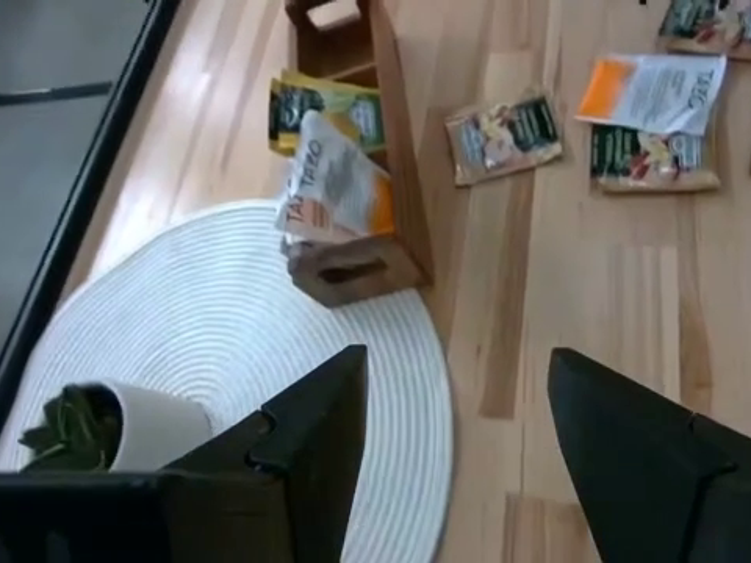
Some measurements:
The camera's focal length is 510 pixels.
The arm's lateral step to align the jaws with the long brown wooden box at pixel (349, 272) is 56 mm left.
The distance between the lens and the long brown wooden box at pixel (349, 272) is 321 mm.
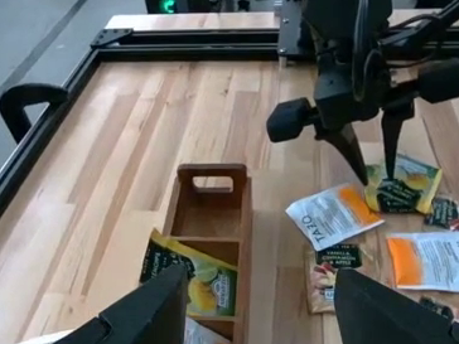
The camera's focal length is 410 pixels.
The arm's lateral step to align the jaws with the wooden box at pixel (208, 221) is 36 mm left.
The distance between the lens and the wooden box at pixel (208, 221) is 434 mm.
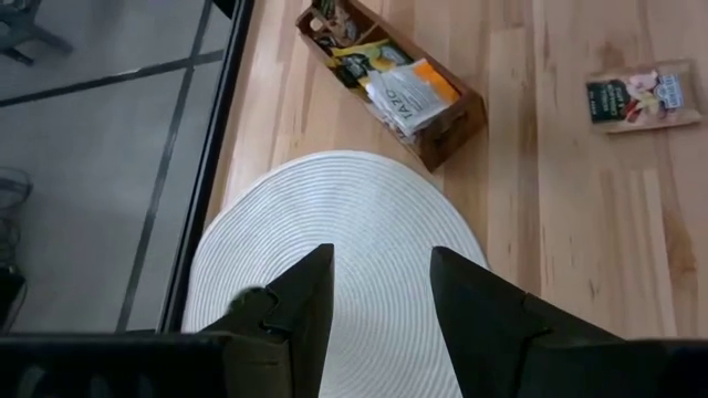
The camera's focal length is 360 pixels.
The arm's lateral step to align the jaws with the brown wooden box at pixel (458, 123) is 85 mm right.
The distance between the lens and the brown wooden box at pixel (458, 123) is 338 mm.
